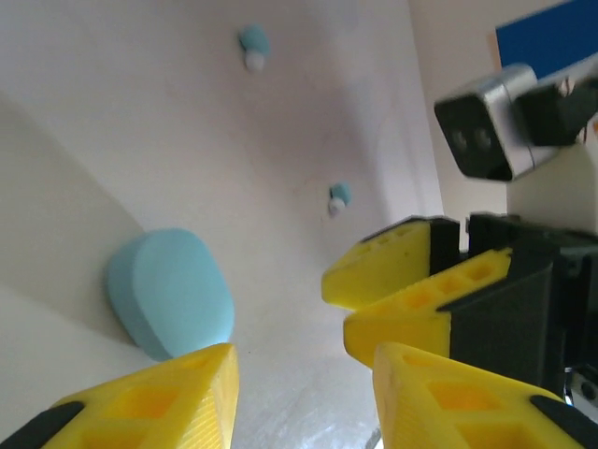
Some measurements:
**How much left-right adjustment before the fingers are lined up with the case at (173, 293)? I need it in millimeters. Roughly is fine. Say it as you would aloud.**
fifty-one millimetres to the left

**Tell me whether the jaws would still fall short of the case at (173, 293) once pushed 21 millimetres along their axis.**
yes

